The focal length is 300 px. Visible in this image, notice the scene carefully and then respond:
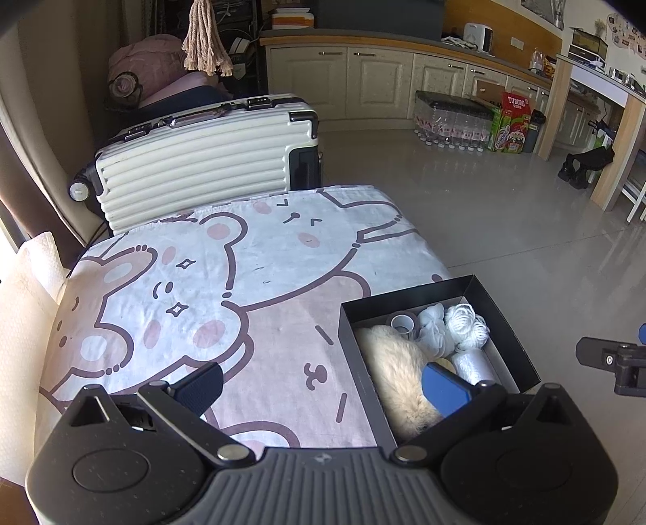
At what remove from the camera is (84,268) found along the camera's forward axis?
0.499m

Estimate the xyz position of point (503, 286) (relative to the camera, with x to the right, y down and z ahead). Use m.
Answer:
(0.487, -0.020, 0.703)

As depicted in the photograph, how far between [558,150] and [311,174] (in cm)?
227.4

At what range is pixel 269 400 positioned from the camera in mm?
341

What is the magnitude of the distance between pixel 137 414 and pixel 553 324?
86.5 cm

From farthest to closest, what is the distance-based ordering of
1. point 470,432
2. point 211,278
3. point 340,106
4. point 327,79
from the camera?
point 340,106
point 327,79
point 211,278
point 470,432

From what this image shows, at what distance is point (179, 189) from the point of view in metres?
0.548

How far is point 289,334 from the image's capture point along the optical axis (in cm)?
40.1

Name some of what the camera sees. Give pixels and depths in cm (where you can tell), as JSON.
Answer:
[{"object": "white mesh puff", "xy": [434, 327]}, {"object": "cream ribbed suitcase", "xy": [202, 158], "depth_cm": 51.6}, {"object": "black open box", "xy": [408, 294], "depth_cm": 37.4}, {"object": "bear-print cloth", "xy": [194, 283], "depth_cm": 46.4}, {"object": "white paper towel", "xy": [28, 323]}, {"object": "tape roll", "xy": [404, 322]}]

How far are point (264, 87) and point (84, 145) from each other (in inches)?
34.49

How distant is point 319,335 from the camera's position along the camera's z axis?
400 mm

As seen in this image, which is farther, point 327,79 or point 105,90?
point 327,79

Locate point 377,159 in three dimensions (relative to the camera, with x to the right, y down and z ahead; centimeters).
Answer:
(23.3, -56.4, 116.4)

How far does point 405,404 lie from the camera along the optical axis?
0.270m

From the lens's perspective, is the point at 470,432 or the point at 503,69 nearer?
the point at 470,432

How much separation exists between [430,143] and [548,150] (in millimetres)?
940

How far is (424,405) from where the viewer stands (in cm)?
26.5

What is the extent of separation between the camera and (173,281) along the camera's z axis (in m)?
0.467
